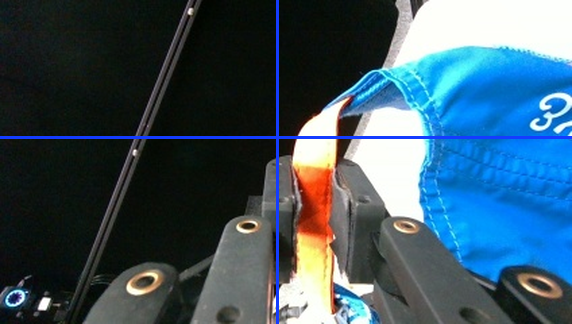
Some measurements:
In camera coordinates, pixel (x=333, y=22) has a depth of 1173 mm.
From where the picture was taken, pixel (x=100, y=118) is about 1008 mm away.
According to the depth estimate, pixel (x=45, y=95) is 945 mm from the camera.
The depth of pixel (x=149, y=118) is 1045 mm.
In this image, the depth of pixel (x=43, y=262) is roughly 1071 mm.
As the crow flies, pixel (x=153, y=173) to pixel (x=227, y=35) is 583 mm.
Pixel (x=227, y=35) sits 1070 mm from the camera.
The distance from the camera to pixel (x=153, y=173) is 1107 mm.
